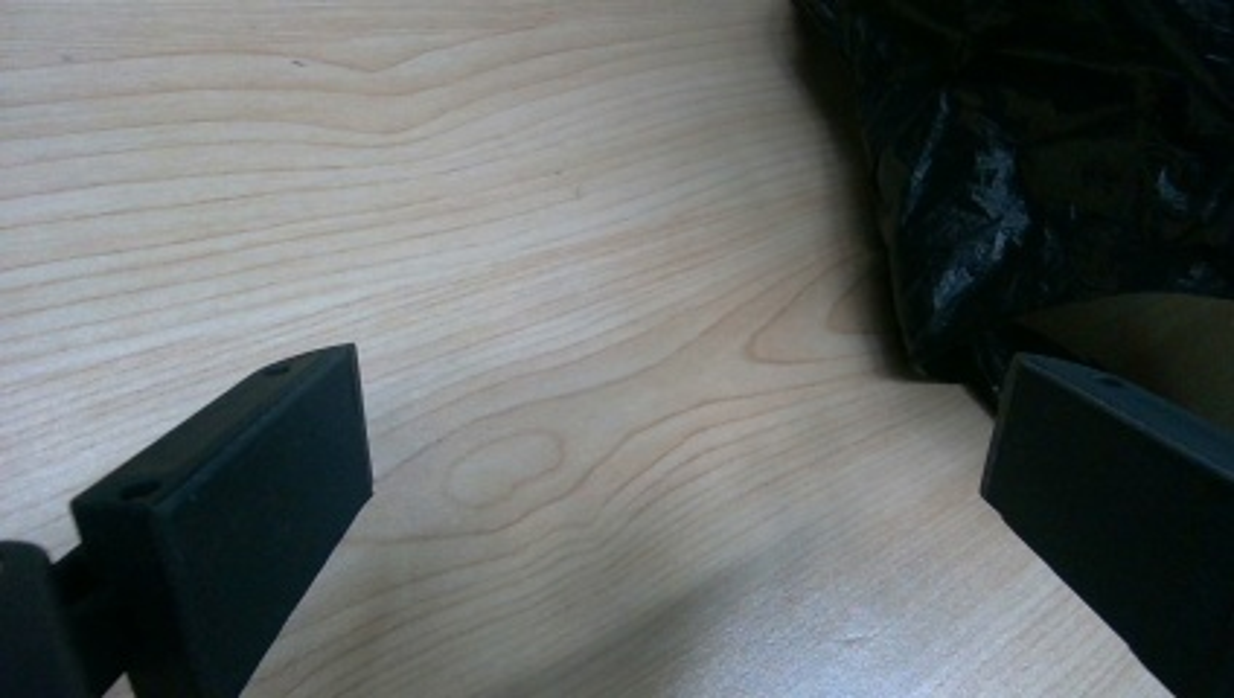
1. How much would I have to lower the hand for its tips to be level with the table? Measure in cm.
About 2.5cm.
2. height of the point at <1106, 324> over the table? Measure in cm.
About 2.2cm.
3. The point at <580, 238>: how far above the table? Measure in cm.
About 0.0cm.
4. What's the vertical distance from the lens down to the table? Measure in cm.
About 11.9cm.
